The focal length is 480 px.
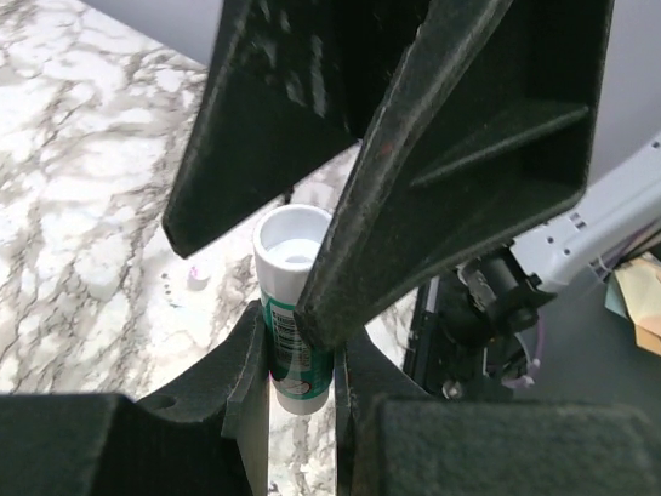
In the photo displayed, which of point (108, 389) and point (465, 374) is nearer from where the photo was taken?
point (108, 389)

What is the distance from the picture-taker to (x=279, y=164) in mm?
149

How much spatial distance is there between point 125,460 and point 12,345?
1.461 ft

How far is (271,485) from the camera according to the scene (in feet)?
0.268

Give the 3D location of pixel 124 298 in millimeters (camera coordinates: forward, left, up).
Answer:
(455, 199, -49)

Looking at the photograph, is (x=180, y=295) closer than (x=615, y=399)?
Yes

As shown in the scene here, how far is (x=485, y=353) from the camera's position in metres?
0.578

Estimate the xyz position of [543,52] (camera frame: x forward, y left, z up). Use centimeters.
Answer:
(10.6, -4.8, 4.4)

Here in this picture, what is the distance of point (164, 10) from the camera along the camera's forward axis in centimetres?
72.1

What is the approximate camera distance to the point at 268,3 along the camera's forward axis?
129 millimetres

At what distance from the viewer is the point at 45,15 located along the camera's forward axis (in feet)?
2.189

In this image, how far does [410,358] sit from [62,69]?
572 mm

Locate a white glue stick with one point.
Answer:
[288,320]

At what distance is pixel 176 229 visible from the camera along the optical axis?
0.130 metres

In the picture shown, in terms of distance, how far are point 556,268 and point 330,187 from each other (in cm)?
32.6

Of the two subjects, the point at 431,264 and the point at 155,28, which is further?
the point at 155,28

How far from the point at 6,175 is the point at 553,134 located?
0.542 metres

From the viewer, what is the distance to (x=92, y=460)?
0.099 feet
